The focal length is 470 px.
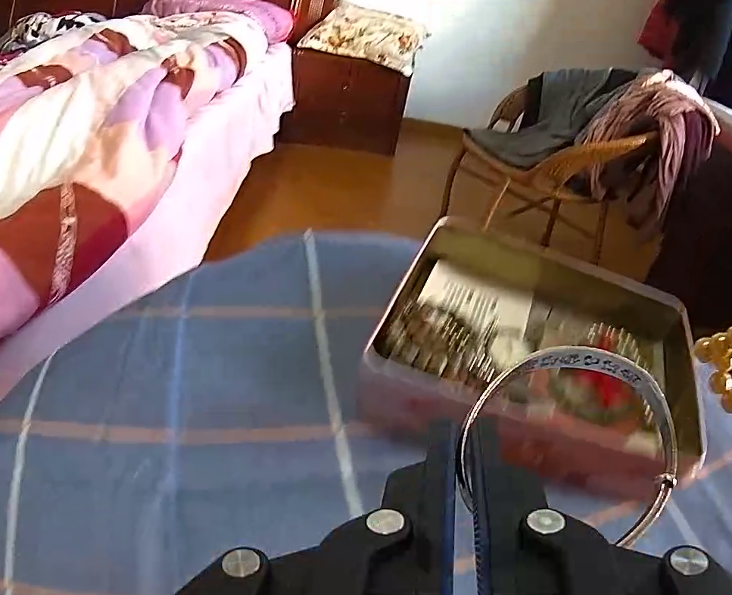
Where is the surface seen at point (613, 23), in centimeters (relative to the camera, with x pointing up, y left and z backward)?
(151.3, -125.1, -193.9)

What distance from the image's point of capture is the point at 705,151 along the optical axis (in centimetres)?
95.9

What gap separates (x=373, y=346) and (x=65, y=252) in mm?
440

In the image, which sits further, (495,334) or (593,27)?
(593,27)

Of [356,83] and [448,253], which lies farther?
[356,83]

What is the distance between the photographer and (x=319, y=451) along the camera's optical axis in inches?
9.40

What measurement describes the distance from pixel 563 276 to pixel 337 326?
0.553 feet

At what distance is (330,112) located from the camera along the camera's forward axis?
197.5cm

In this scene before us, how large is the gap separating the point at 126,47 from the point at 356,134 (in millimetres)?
1119

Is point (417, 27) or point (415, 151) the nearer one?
point (417, 27)

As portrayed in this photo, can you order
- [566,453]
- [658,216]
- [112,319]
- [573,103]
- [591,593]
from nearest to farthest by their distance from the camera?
1. [591,593]
2. [566,453]
3. [112,319]
4. [658,216]
5. [573,103]

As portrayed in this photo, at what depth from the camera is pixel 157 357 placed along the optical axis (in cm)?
25.9

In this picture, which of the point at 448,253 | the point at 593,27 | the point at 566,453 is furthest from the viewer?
the point at 593,27

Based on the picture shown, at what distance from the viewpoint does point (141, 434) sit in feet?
0.727

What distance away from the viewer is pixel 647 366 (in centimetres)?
29.7

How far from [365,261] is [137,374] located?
191 mm

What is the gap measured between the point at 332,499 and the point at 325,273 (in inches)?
6.76

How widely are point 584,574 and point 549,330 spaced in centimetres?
28.3

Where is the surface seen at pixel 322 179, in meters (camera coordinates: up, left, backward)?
(0.471, 0.184, -1.844)

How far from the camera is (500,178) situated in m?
1.124

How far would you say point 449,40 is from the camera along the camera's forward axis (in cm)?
208.8

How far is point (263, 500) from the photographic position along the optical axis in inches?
8.29

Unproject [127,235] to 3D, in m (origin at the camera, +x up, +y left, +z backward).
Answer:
(0.089, 0.348, -0.606)
